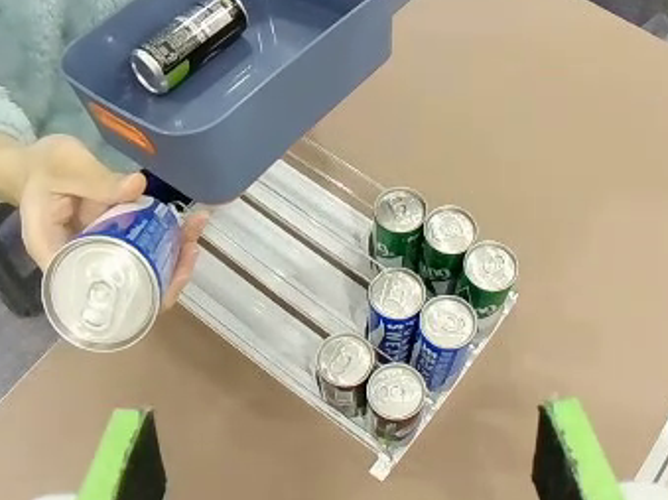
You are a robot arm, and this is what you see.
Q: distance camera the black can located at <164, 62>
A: 634 millimeters
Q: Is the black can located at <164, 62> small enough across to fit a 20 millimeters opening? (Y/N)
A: N
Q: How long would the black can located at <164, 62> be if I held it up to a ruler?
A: 125 millimeters
